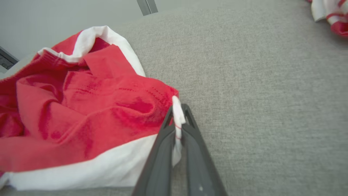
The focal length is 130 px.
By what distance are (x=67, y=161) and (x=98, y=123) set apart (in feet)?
0.092

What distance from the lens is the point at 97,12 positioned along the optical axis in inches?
24.49

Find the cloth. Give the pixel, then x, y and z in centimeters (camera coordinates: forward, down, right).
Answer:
(81,108), at (12.0, 1.0, -8.2)

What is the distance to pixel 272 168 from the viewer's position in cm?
8.4

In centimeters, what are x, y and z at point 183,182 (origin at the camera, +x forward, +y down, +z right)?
(9.4, 5.9, 0.7)

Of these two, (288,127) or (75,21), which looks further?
(75,21)

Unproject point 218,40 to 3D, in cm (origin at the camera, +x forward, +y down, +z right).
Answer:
(16.6, -7.0, 5.6)

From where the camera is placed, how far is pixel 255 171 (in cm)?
8.6

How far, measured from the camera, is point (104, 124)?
0.301 ft

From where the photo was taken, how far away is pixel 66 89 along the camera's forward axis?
131mm

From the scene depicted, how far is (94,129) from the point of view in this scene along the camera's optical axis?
0.299ft

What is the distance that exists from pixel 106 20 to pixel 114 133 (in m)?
0.744

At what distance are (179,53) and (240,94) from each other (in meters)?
0.090

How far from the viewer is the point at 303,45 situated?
0.424 ft

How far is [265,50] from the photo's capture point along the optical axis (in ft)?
0.451

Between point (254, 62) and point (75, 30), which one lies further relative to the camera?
point (75, 30)

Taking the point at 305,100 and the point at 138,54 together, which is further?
the point at 138,54

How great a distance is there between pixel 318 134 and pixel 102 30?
279mm
